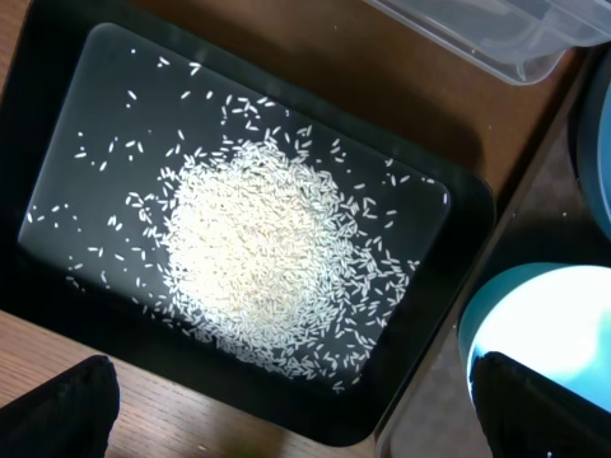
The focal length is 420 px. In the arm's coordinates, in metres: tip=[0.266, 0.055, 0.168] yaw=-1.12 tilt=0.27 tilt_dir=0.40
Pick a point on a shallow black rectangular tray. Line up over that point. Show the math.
Shallow black rectangular tray: pixel (4, 277)
Where the gripper would land: (286, 233)
Offset right in the image ≈ -0.178 m
Offset up in the image ≈ -0.028 m
Image right, in the arm's axes = (cos(yaw), sin(yaw)) = (cos(-1.12), sin(-1.12)) = (0.436, -0.900)
Image up, in the arm's axes = (-sin(yaw), cos(yaw)) = (0.900, 0.436)
Move = offset right × image right + offset up × image up = -0.178 × (0.436, -0.900) + (-0.028) × (0.900, 0.436) = (-0.103, 0.148) m
Goal = tip + move = (0.266, 0.055) + (-0.103, 0.148) = (0.163, 0.203) m
Distance to move = √((-0.103)² + 0.148²) = 0.180 m
Already lined up (within 0.02 m)? 0.180 ≥ 0.02, so no
